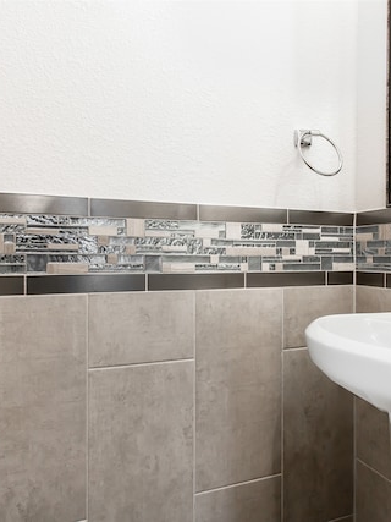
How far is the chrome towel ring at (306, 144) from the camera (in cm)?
127.2
